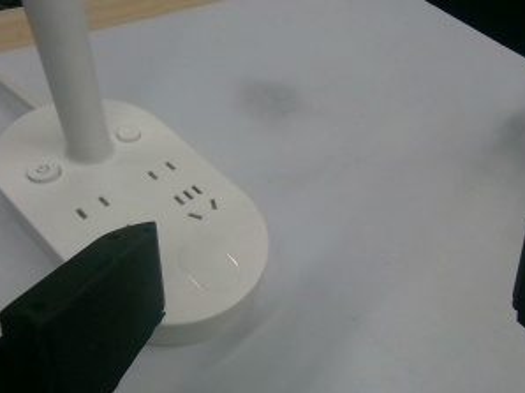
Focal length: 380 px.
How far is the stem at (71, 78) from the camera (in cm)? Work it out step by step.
Physical size ≈ 2.2 cm
Edges: (47, 83), (94, 74)
Apparent size = √((94 − 47)² + (83 − 74)²) = 48 px
Distance from the camera = focal length × physical size / apparent size = 380 × 2.2 / 48 = 17.4 cm
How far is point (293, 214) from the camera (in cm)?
27.5
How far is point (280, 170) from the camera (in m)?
0.30
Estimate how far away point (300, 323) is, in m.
0.23
